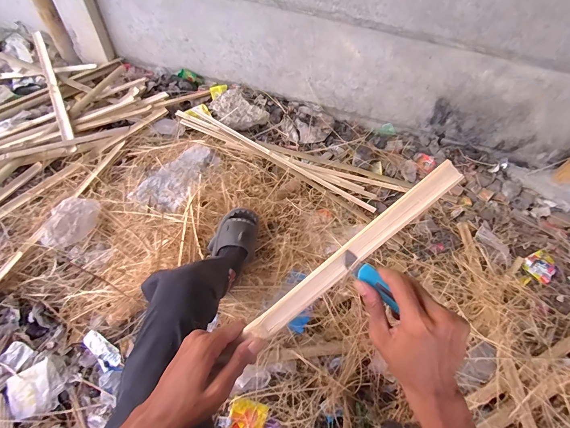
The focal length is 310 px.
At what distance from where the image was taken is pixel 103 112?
128.8cm

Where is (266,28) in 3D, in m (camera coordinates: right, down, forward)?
(-0.073, -0.750, 1.244)

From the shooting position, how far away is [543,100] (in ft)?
3.769

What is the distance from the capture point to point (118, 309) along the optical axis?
909 millimetres

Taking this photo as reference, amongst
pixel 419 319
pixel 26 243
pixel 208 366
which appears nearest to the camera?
pixel 419 319

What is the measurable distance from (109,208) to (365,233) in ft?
3.228

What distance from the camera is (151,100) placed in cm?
133.2

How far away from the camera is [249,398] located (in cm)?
83.7

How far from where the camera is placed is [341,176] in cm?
128.7

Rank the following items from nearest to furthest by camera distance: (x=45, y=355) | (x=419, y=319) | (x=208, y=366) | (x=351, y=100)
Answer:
(x=419, y=319) < (x=208, y=366) < (x=45, y=355) < (x=351, y=100)

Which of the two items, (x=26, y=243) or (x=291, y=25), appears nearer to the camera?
(x=26, y=243)

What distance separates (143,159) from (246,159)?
0.393 m

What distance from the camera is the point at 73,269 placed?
979mm

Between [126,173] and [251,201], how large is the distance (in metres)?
0.502

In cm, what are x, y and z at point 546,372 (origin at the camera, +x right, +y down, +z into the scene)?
(73.7, 44.5, 86.3)

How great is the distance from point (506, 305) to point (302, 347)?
665mm

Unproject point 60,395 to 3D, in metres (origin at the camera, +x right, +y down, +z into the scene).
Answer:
(-0.596, 0.481, 0.812)

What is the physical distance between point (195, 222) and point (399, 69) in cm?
99.3

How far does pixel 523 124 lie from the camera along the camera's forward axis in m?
1.242

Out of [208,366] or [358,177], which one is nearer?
[208,366]

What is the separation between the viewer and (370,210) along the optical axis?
1200 mm

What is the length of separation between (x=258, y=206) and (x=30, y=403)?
817 millimetres

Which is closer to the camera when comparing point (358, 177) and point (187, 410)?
point (187, 410)
